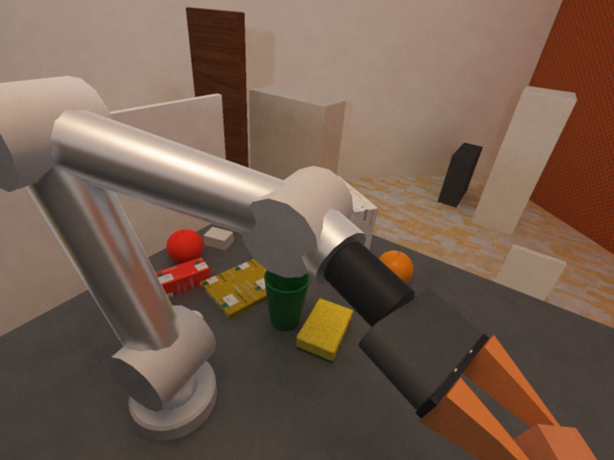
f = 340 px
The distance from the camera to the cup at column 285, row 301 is 23 in.
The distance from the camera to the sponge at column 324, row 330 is 24 in.
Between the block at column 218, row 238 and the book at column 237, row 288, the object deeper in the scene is the block.
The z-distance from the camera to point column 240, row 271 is 30 in.
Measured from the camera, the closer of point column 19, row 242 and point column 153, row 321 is point column 153, row 321.
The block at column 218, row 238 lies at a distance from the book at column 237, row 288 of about 7 in.
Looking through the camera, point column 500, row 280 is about 81 in away.
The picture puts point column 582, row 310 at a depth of 84 in.
